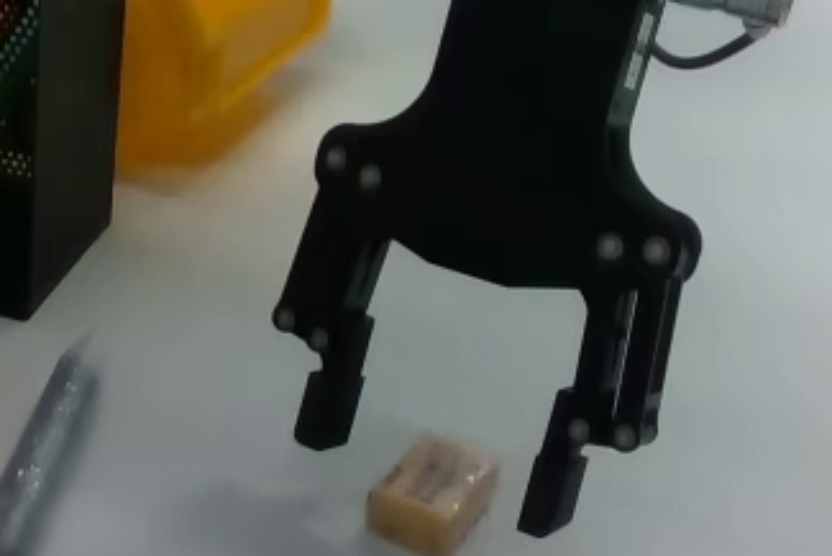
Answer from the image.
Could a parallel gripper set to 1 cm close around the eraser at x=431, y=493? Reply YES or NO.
NO
